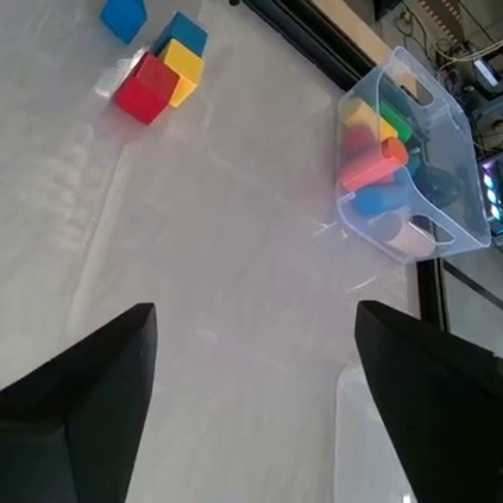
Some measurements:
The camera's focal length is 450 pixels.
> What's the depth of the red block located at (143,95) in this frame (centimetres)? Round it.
The depth is 31 cm.
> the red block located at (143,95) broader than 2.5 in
no
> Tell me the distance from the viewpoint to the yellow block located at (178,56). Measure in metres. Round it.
About 0.32 m.
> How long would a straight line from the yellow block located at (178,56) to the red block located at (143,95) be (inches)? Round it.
Roughly 2 in.
